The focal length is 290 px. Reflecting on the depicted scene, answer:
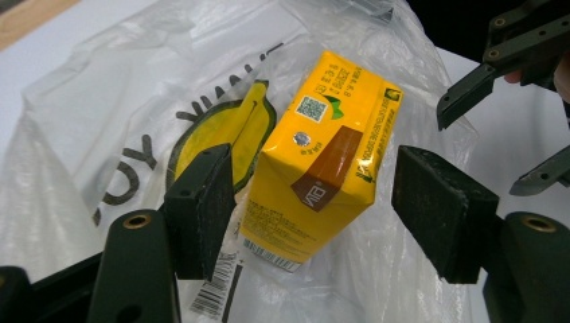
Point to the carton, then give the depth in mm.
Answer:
(321, 162), 96 mm

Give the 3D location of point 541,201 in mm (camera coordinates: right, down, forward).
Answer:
(228, 36, 256)

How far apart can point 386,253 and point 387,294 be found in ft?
0.085

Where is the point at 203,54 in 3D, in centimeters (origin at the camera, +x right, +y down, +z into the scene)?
(-6.1, -8.2, 22.3)

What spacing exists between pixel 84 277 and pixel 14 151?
179 millimetres

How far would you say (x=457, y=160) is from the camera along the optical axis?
0.845ft

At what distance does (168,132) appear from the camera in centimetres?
20.7

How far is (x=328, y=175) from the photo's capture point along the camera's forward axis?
94mm

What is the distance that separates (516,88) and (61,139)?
17.66 inches

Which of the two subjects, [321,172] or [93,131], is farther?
[93,131]

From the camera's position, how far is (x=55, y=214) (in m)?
0.169

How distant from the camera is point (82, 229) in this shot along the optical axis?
0.547 ft

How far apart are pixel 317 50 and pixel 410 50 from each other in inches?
2.91

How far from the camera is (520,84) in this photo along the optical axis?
0.637 feet

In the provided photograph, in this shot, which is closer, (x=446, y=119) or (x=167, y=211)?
(x=167, y=211)

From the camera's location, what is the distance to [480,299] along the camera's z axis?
0.647 ft

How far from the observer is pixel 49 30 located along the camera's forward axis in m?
0.244

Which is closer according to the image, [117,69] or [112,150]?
[112,150]
